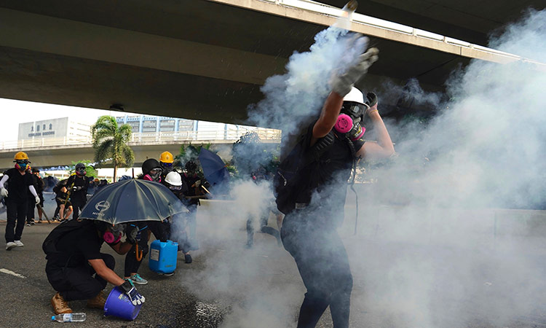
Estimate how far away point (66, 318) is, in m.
3.363
